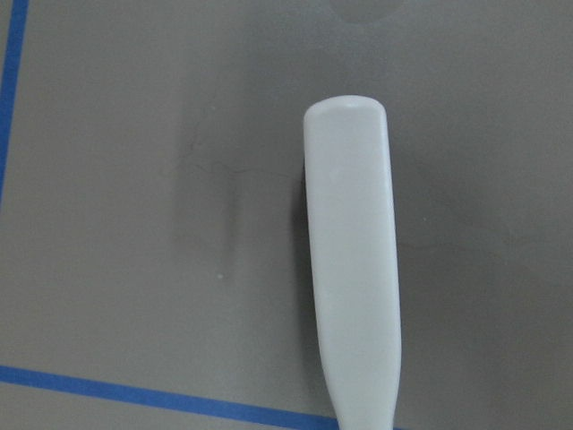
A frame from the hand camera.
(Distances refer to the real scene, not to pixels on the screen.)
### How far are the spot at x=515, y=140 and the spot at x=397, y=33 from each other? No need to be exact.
92 mm

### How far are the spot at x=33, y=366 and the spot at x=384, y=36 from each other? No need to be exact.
291 mm

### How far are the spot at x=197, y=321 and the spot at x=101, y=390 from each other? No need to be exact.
73 mm

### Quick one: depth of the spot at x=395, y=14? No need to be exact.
239 mm

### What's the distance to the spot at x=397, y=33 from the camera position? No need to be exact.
240 mm

